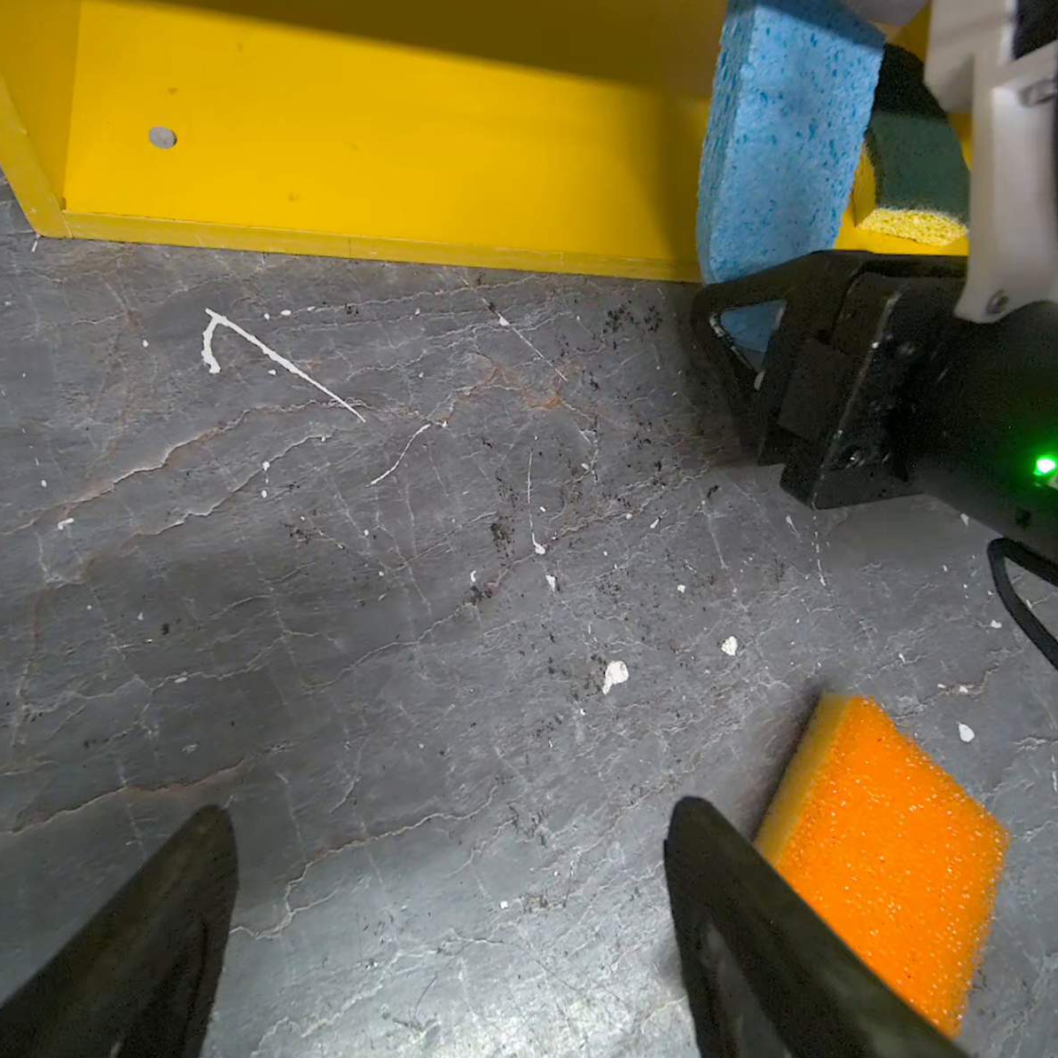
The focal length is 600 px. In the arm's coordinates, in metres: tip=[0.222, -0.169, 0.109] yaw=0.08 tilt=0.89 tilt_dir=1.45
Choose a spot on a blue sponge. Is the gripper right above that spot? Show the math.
Blue sponge: at (802, 53)
Where the gripper would land: (371, 813)
Gap right in the picture ≈ 0.137 m
Gap up in the picture ≈ 0.241 m
Picture right, in the arm's axes = (cos(yaw), sin(yaw)) = (cos(0.08), sin(0.08)) = (0.997, 0.080)
Picture up, in the arm's axes = (-sin(yaw), cos(yaw)) = (-0.080, 0.997)
Move = gap right × picture right + gap up × picture up = 0.137 × (0.997, 0.080) + 0.241 × (-0.080, 0.997) = (0.117, 0.251) m
Target = tip + move = (0.222, -0.169) + (0.117, 0.251) = (0.339, 0.082) m
Length of the move = √(0.117² + 0.251²) = 0.277 m
Lined up (within 0.02 m)? 0.277 ≥ 0.02, so no
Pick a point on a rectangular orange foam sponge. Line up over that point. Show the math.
Rectangular orange foam sponge: at (878, 836)
Where the gripper would land: (371, 813)
Gap right in the picture ≈ 0.168 m
Gap up in the picture ≈ -0.008 m
Picture right, in the arm's axes = (cos(yaw), sin(yaw)) = (cos(0.08), sin(0.08)) = (0.997, 0.080)
Picture up, in the arm's axes = (-sin(yaw), cos(yaw)) = (-0.080, 0.997)
Move = gap right × picture right + gap up × picture up = 0.168 × (0.997, 0.080) + (-0.008) × (-0.080, 0.997) = (0.168, 0.005) m
Target = tip + move = (0.222, -0.169) + (0.168, 0.005) = (0.390, -0.164) m
Length of the move = √(0.168² + 0.005²) = 0.168 m
Lined up already (within 0.02 m)? 0.168 ≥ 0.02, so no
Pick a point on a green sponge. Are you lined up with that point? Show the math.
Green sponge: at (913, 197)
Where the gripper would land: (371, 813)
Gap right in the picture ≈ 0.261 m
Gap up in the picture ≈ 0.264 m
Picture right, in the arm's axes = (cos(yaw), sin(yaw)) = (cos(0.08), sin(0.08)) = (0.997, 0.080)
Picture up, in the arm's axes = (-sin(yaw), cos(yaw)) = (-0.080, 0.997)
Move = gap right × picture right + gap up × picture up = 0.261 × (0.997, 0.080) + 0.264 × (-0.080, 0.997) = (0.239, 0.284) m
Target = tip + move = (0.222, -0.169) + (0.239, 0.284) = (0.461, 0.115) m
Length of the move = √(0.239² + 0.284²) = 0.371 m
Lined up (within 0.02 m)? 0.371 ≥ 0.02, so no
